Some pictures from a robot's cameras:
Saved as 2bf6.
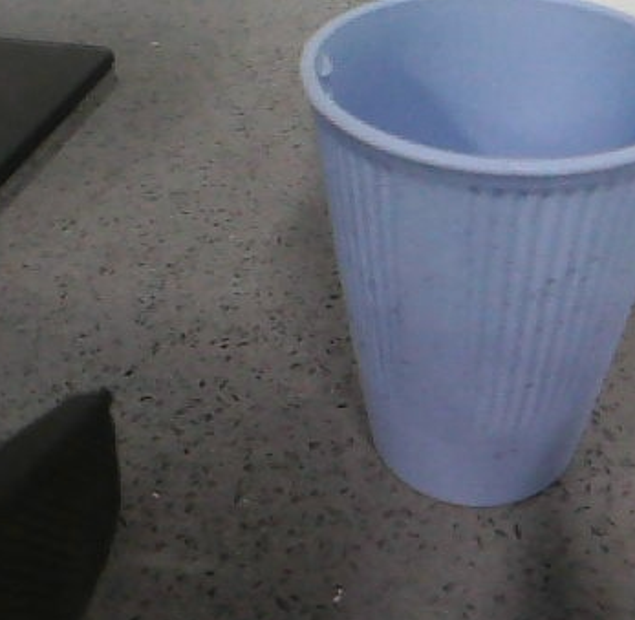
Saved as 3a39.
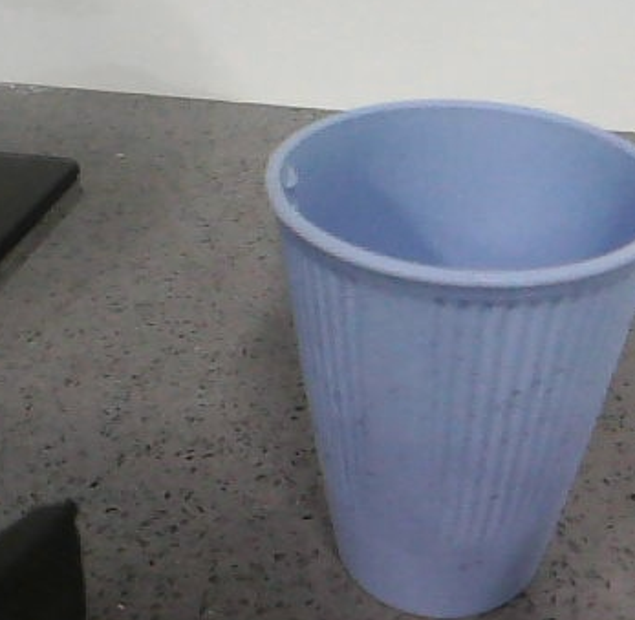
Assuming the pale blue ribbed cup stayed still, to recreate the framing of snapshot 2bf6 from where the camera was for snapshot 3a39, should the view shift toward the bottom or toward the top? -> Toward the bottom.
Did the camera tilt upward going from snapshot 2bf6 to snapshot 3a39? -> Yes.
